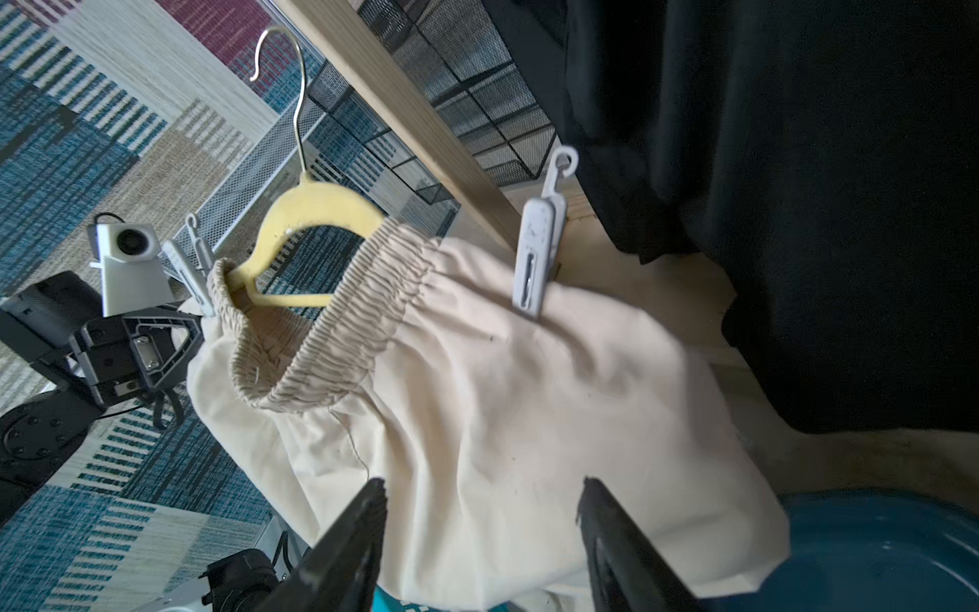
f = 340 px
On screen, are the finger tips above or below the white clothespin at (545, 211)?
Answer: below
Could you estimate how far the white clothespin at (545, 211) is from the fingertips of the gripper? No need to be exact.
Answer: roughly 4 inches
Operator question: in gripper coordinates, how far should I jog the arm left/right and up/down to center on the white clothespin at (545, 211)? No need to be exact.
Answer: 1 inch right, 2 inches up
